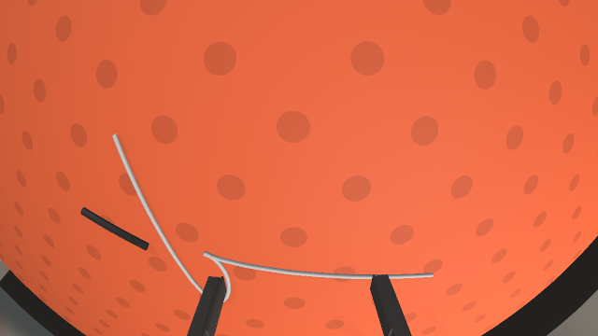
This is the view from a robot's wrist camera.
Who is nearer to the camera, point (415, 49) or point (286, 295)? Point (415, 49).
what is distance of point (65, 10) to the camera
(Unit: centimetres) 11.2 cm.
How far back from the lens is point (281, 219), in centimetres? 18.0 cm.
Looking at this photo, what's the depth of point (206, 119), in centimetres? 15.0 cm.
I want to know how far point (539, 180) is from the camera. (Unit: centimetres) 16.7 cm.
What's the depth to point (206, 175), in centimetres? 16.6 cm.
